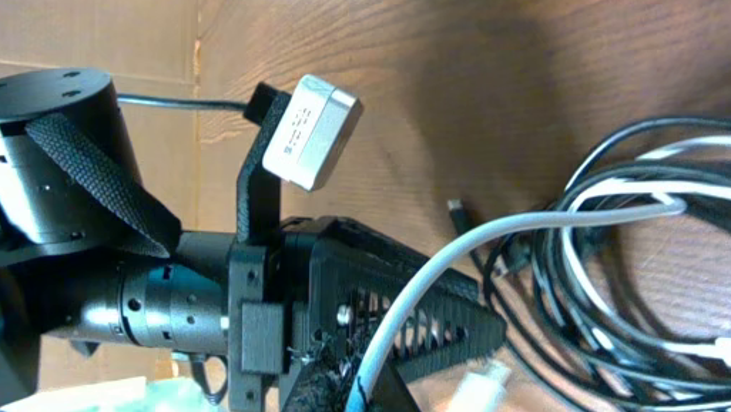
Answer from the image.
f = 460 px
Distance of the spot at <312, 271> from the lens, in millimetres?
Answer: 162 millimetres
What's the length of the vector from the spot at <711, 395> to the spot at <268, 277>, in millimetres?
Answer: 159 millimetres
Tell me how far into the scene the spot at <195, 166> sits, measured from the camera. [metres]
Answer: 0.903 metres
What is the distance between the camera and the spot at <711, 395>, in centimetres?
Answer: 16.5 centimetres
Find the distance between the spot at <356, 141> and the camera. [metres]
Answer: 0.382 metres
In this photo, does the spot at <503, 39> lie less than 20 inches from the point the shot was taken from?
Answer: yes
